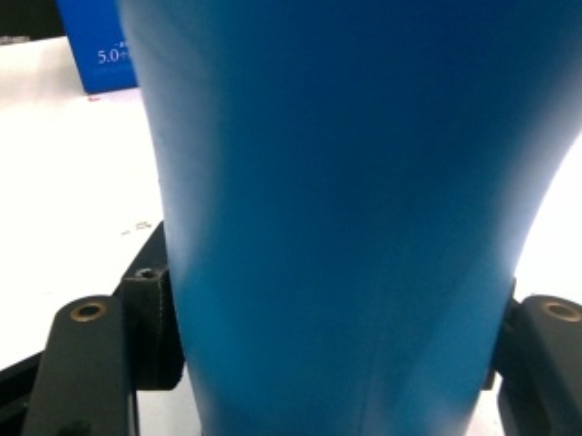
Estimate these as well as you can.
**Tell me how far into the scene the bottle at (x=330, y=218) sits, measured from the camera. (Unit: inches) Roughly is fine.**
about 2 inches

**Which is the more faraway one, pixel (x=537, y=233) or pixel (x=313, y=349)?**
pixel (x=537, y=233)

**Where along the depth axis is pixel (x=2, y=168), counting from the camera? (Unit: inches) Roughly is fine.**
about 10 inches

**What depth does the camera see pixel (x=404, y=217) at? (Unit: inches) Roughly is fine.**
about 2 inches

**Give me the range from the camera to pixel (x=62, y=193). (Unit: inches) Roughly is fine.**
about 9 inches

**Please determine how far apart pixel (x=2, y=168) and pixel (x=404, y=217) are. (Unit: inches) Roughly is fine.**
about 11 inches

